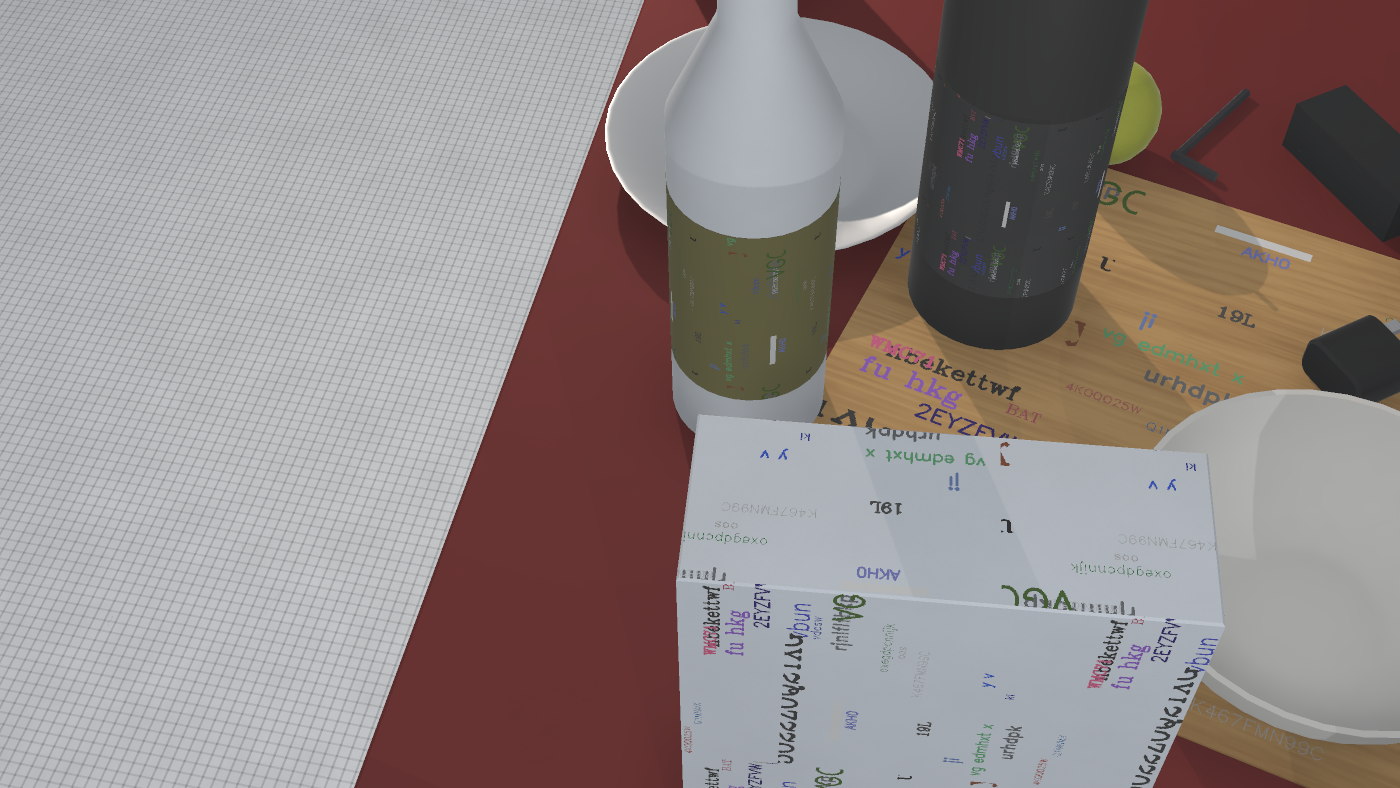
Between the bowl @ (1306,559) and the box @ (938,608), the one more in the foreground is the box.
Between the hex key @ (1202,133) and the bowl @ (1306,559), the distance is 28.7 cm.
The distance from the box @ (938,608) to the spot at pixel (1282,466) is 34.1 cm.
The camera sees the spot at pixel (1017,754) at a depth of 59.1 cm.
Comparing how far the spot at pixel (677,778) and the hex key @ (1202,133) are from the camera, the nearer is the spot at pixel (677,778).
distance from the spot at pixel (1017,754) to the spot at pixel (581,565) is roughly 26.8 cm
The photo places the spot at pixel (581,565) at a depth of 79.7 cm.
